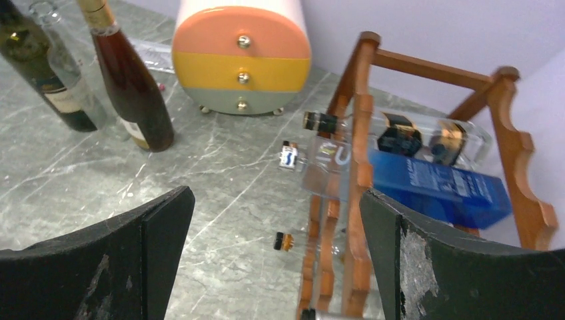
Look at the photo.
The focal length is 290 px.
How much does the wrist need to advance for the fingertips to be even with the blue bottle at [434, 189], in centimeters?
Answer: 13 cm
If the gripper were to line up with the blue bottle at [434, 189], would it shift left or right?
Answer: right
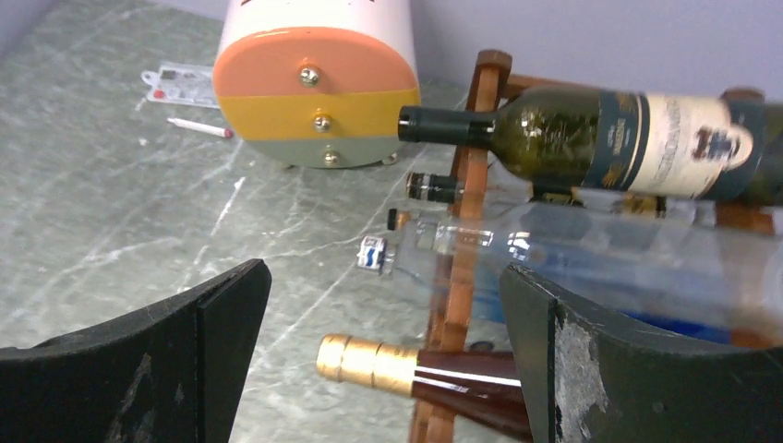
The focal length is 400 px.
How much does the wrist need to advance for the fingertips to be even with the cream label, in centimeters?
Answer: 12 cm
If the gripper were to line up with the gold-capped bottle, would it shift left or right?
Answer: left
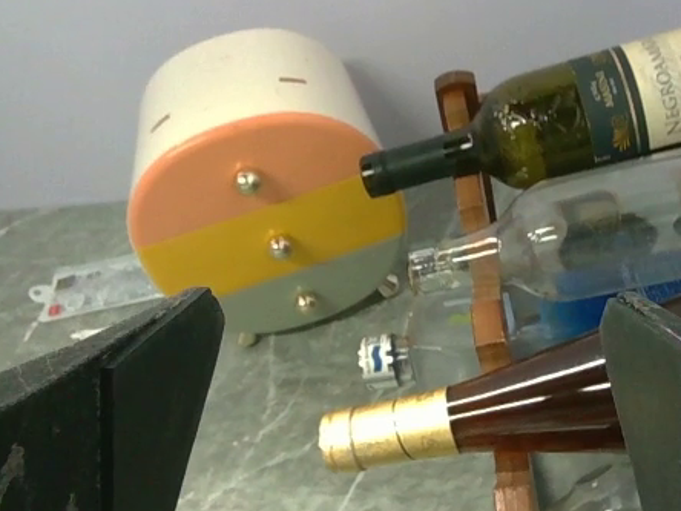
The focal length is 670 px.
How much does the wrist need to advance for the fingertips to be even with the gold-capped wine bottle at [509, 408], in centimeters?
Answer: 4 cm
If the gripper were to line up with the gold-capped wine bottle at [509, 408], would it shift left or right?
Answer: right
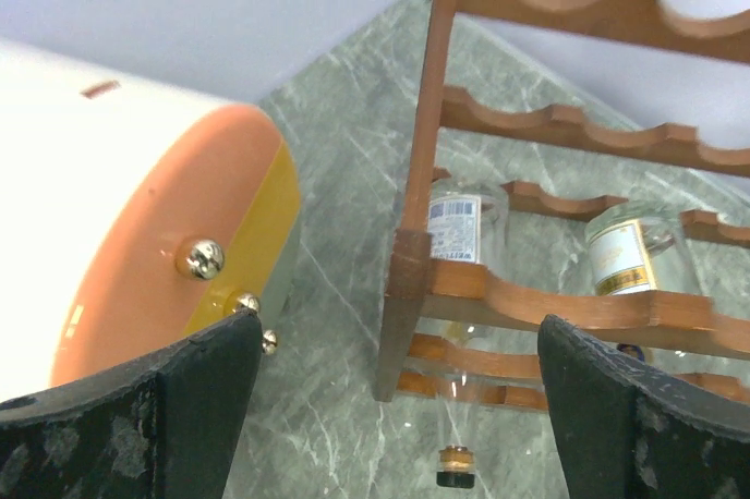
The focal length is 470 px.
How much does the wrist need to advance for the fingertips to be even with the wine rack at [611, 312], in centimeters?
Answer: 3 cm
If the gripper were to line up with the wine rack at [611, 312], would it shift left or right?
Answer: right
